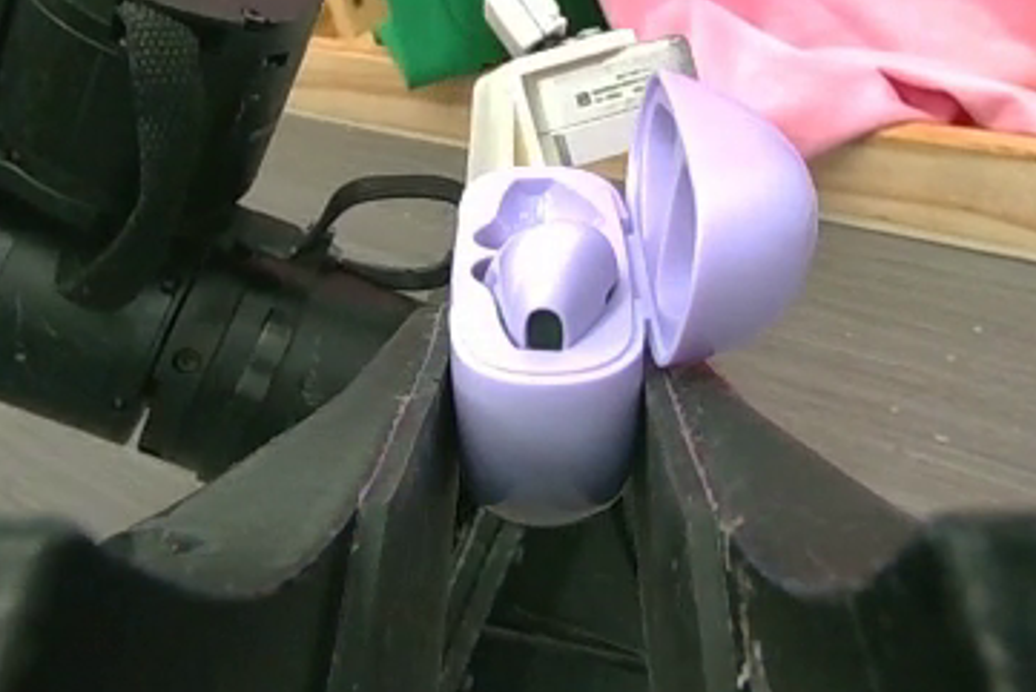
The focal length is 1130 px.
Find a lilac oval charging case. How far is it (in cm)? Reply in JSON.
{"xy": [581, 282], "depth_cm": 11.5}
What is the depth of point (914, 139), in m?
0.48
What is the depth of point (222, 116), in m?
0.21
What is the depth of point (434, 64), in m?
0.60
